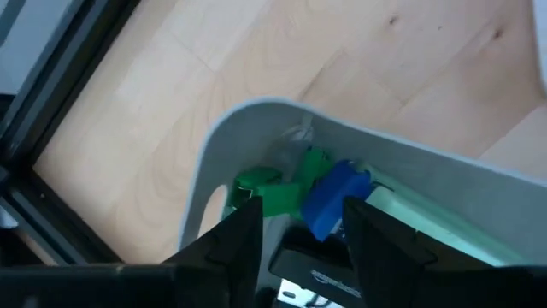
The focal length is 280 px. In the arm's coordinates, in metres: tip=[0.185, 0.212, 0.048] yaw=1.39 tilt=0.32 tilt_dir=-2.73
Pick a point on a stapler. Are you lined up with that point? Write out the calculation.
Stapler: at (333, 197)
Going straight down, the gripper lands at: (305, 194)
Gap right in the picture: about 0.013 m
Gap up in the picture: about 0.001 m
Picture right, in the arm's axes = (cos(yaw), sin(yaw)) = (cos(1.39), sin(1.39)) = (0.180, 0.984)
Picture up, in the arm's axes = (-sin(yaw), cos(yaw)) = (-0.984, 0.180)
Move = gap right * picture right + gap up * picture up = 0.013 * (0.180, 0.984) + 0.001 * (-0.984, 0.180) = (0.001, 0.013) m
New position = tip + move = (0.185, 0.212) + (0.001, 0.013) = (0.186, 0.225) m
Distance to move = sqrt(0.001^2 + 0.013^2) = 0.013 m
Lined up (within 0.02 m)? 0.013 < 0.02, so yes
